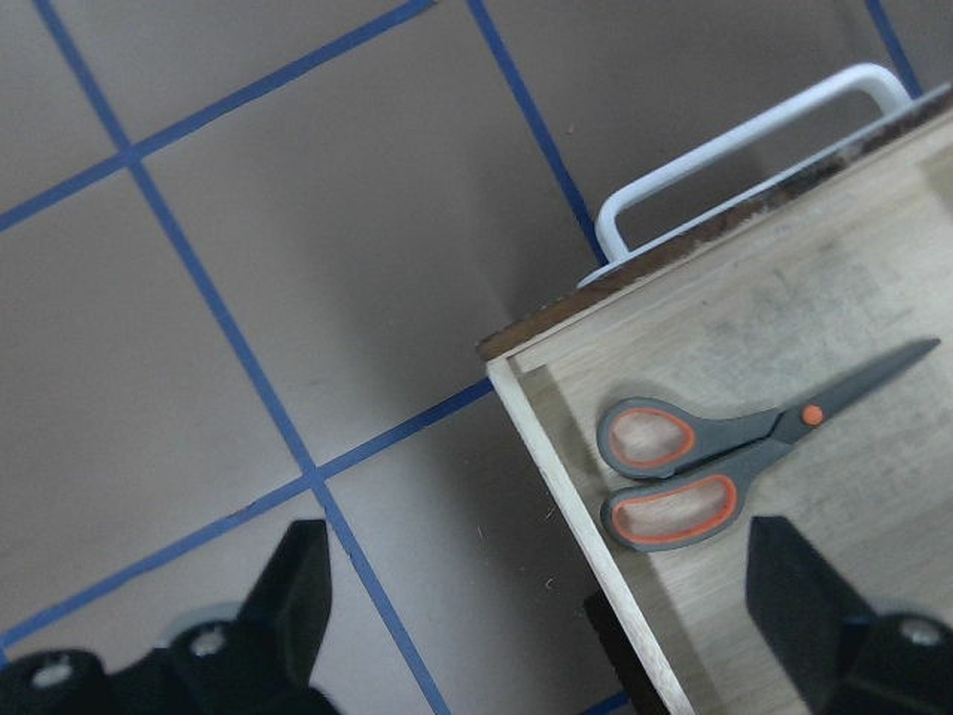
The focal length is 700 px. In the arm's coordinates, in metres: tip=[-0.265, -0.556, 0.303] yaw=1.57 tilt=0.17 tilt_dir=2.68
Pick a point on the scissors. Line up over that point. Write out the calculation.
Scissors: at (706, 462)
Spot straight below the gripper: (484, 395)
Error right in the image ~ 0.096 m
Error up in the image ~ -0.020 m
Image right, in the arm's axes = (cos(yaw), sin(yaw)) = (cos(1.57), sin(1.57)) = (0.001, 1.000)
Image up, in the arm's axes = (-sin(yaw), cos(yaw)) = (-1.000, 0.001)
Move = error right * image right + error up * image up = 0.096 * (0.001, 1.000) + (-0.020) * (-1.000, 0.001) = (0.020, 0.096) m
Target = tip + move = (-0.265, -0.556) + (0.020, 0.096) = (-0.245, -0.460) m
Length of the move = sqrt(0.020**2 + 0.096**2) = 0.098 m
Lined up already (within 0.02 m)? 0.098 >= 0.02, so no
